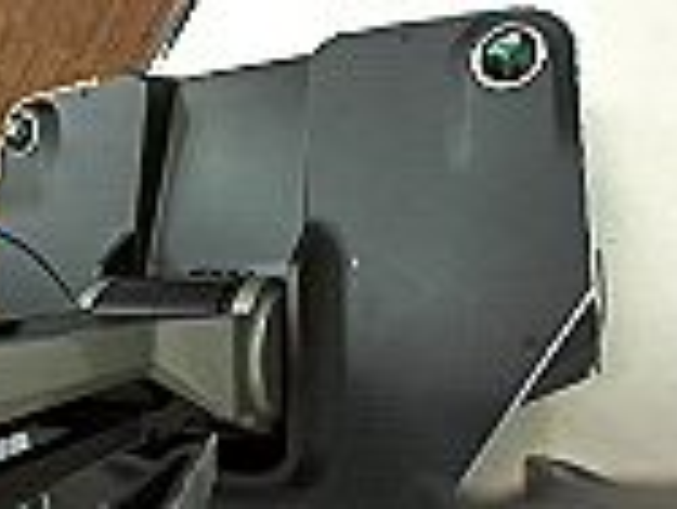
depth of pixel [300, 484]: 400 mm
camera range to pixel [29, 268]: 516 mm
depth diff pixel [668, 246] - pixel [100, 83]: 91 mm
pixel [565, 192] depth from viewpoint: 394 mm
